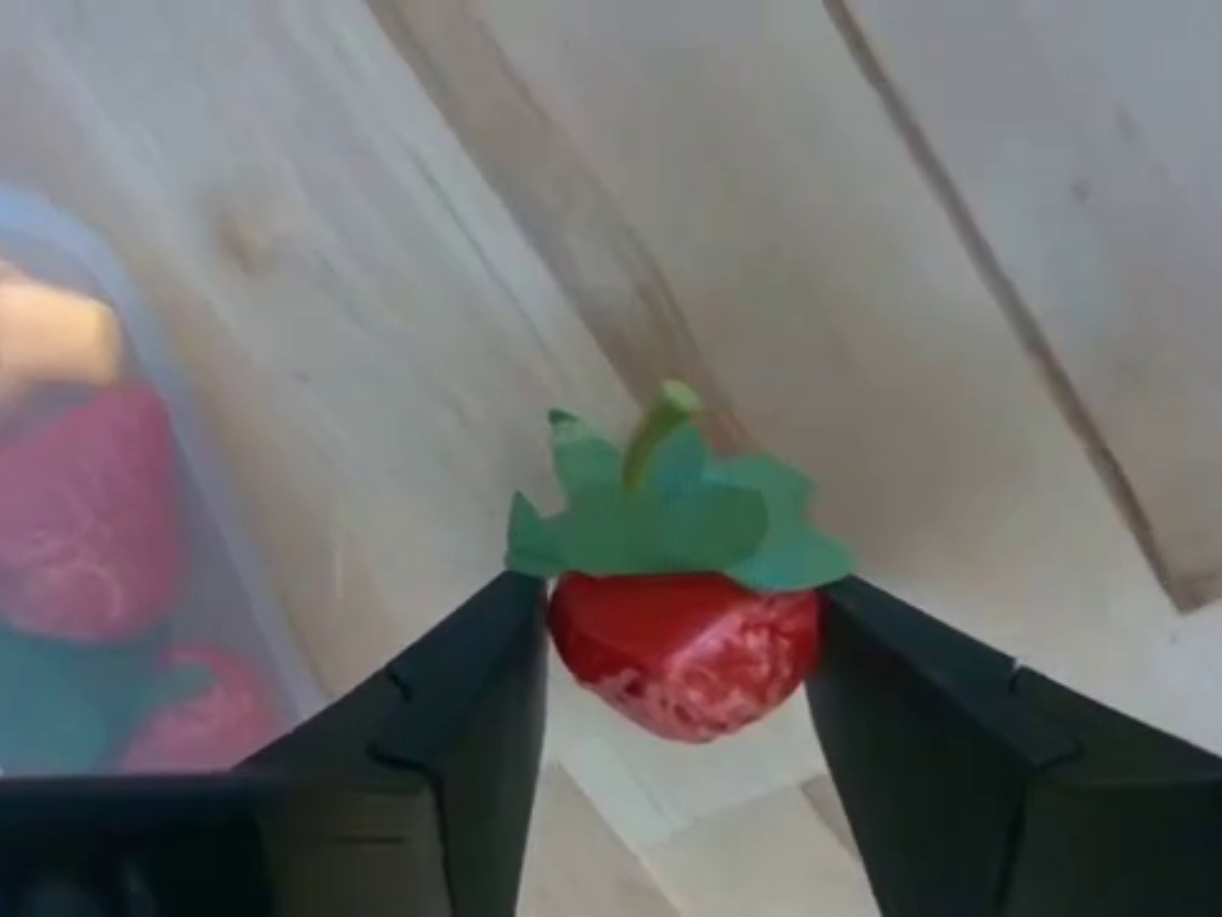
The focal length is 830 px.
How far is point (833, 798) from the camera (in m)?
0.125
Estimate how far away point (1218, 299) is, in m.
0.094
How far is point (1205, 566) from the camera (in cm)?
10.4
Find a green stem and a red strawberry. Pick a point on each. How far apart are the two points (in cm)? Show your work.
Green stem: pixel (678, 406), depth: about 10.7 cm
Red strawberry: pixel (49, 538), depth: about 10.1 cm
Offset across the image: about 8.0 cm
Depth offset = 10.7 - 10.1 = 0.6 cm
Total distance = sqrt(offset across the image^2 + depth offset^2) = sqrt(8.0^2 + 0.6^2) = 8.0 cm
